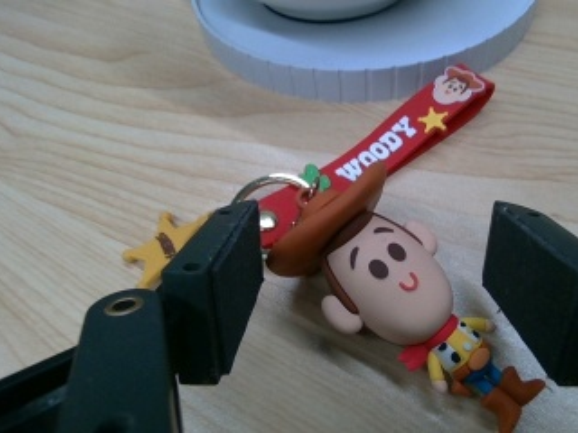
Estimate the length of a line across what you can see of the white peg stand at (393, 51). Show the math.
True size ≈ 13.0 cm
Edges: (212, 51), (510, 51)
Size in pixels = 510 − 212 = 298 px
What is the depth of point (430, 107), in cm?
13.9
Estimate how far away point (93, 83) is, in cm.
17.9
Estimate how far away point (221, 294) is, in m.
0.067
